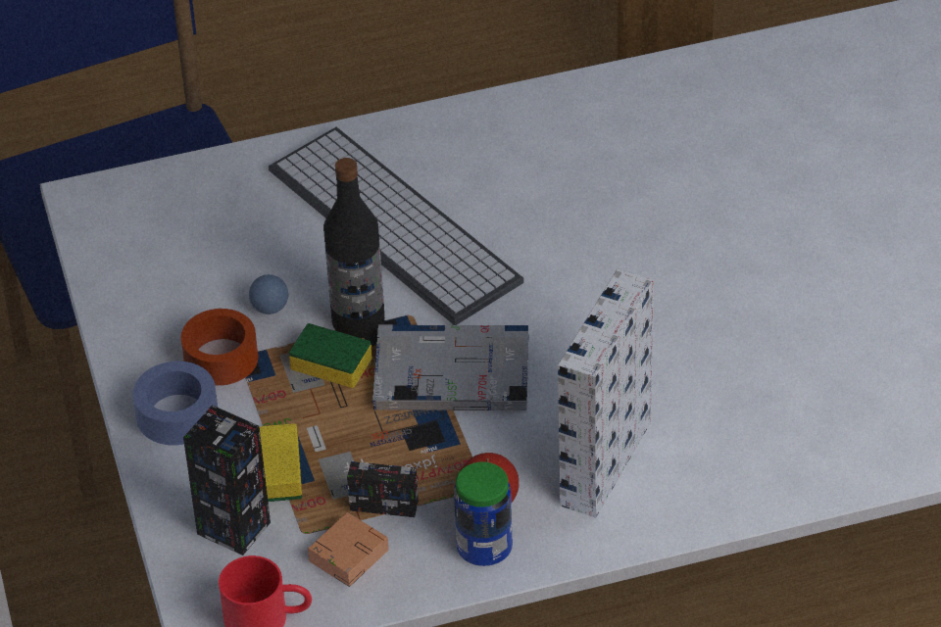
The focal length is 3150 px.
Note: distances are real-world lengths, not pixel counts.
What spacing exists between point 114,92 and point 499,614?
154.5 cm

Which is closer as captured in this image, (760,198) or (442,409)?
(442,409)

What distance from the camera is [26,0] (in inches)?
205.72

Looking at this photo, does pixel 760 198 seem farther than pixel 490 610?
Yes

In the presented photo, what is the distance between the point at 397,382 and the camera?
172.06 inches

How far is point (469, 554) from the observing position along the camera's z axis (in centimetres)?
414.6

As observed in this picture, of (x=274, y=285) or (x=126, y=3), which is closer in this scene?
(x=274, y=285)

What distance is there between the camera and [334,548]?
13.631 feet

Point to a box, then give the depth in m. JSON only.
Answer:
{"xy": [605, 392], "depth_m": 4.078}

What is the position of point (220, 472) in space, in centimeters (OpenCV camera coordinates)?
(-32.5, 20.7, 408.3)

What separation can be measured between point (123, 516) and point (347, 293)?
1.233 meters

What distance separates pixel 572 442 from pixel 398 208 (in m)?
0.641

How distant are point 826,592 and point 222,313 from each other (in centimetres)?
138.2

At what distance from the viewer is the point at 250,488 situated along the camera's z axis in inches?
162.64

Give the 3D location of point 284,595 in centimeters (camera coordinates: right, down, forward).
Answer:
(-24.4, 37.1, 413.8)

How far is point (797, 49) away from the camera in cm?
486.5

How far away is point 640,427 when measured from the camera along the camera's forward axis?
428.9cm

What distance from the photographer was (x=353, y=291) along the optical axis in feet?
14.405
